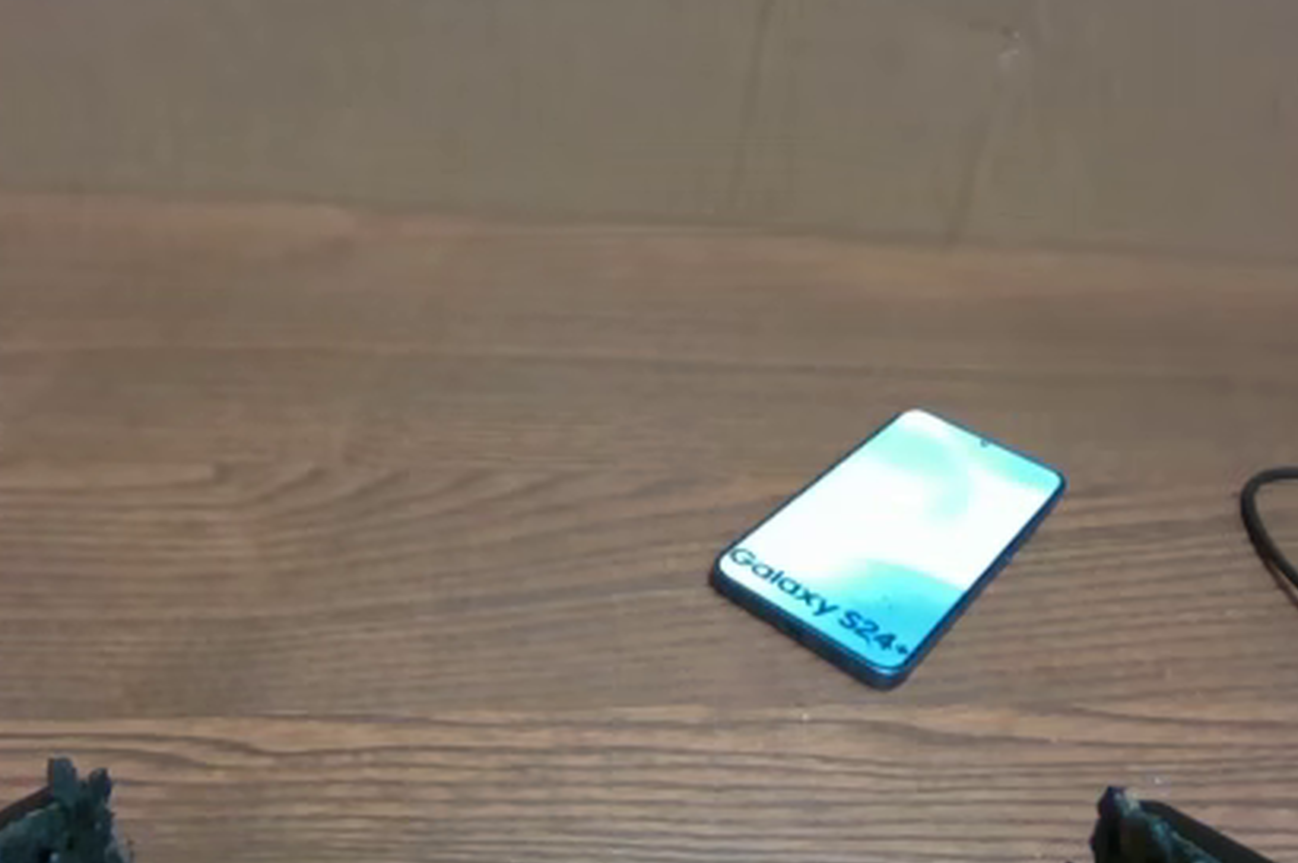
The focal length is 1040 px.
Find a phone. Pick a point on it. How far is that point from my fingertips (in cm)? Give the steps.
Where the fingertips would meet: pixel (605, 842), depth ≈ 9.5 cm
Phone: pixel (861, 569), depth ≈ 36.8 cm
Forward = object depth - fingertip depth = 36.8 - 9.5 = 27.3 cm
Right of the fingertips ≈ 8.9 cm
Down from the fingertips ≈ -0.1 cm
Straight-line distance = sqrt(forward^2 + right^2 + down^2) = sqrt(27.3^2 + 8.9^2 + (-0.1)^2) = 28.7 cm
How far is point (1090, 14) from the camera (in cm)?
57.7
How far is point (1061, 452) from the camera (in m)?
0.46
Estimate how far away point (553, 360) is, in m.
0.48
